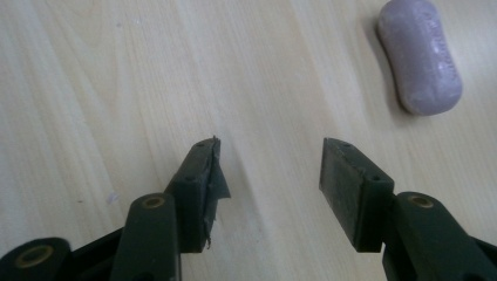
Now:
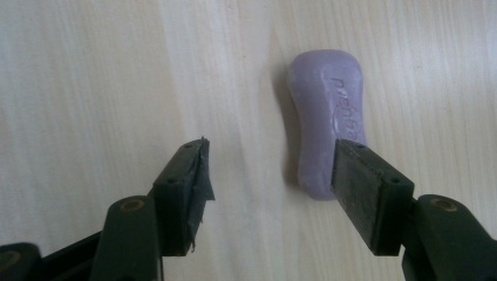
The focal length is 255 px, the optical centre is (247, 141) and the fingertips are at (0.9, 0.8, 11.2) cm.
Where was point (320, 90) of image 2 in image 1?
[415, 22]
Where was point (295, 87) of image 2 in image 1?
[392, 24]
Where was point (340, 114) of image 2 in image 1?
[433, 39]
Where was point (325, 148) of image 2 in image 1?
[429, 65]
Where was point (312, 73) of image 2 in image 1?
[406, 10]
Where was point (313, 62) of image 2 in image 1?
[405, 2]
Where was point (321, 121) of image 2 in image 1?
[420, 47]
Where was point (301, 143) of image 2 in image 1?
[401, 71]
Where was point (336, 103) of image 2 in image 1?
[429, 31]
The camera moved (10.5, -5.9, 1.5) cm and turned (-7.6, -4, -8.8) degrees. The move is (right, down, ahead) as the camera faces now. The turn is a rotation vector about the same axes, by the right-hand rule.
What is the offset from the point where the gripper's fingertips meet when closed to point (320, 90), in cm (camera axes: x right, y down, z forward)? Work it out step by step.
Same point in image 1: (415, 22)
Lens distortion: small
Corrected for the turn = (415, 22) rotated by (7.6, 4, 8.8) degrees = (477, 3)
Parallax in x = 477 − 320 = 157 px
Pixels from centre = 477 − 247 = 230 px
Depth = (focal length × move right − pixels from centre × move ahead) / parallax = (255 × 10.5 − 230 × 1.5) / 157 = (2677.5 − 345) / 157 = 2332.5 / 157 = 14.9 cm
Right of the camera = (x − centre x) × depth / focal length = (320 − 247) × 14.9 / 255 = 4.3 cm
Down from the camera = (y − centre y) × depth / focal length = (90 − 141) × 14.9 / 255 = -3.0 cm
From the fingertips = (right, down, depth) − fingertips = (4.3, -3.0, 14.9) − (0.9, 0.8, 11.2) = (3.4, -3.8, 3.7) cm
If I closed now, would that point be between the fingertips? no
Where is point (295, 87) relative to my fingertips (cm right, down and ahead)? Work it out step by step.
Same point in image 1: (392, 24)
Lens distortion: small
Corrected for the turn = (392, 24) rotated by (7.6, 4, 8.8) degrees = (449, 2)
Parallax in x = 449 − 295 = 154 px
Pixels from centre = 449 − 247 = 202 px
Depth = (focal length × move right − pixels from centre × move ahead) / parallax = (255 × 10.5 − 202 × 1.5) / 154 = (2677.5 − 303) / 154 = 2374.5 / 154 = 15.4 cm
Right of the camera = (x − centre x) × depth / focal length = (295 − 247) × 15.4 / 255 = 2.9 cm
Down from the camera = (y − centre y) × depth / focal length = (87 − 141) × 15.4 / 255 = -3.3 cm
From the fingertips = (right, down, depth) − fingertips = (2.9, -3.3, 15.4) − (0.9, 0.8, 11.2) = (2.0, -4.1, 4.2) cm
If I closed now, would that point be between the fingertips? no
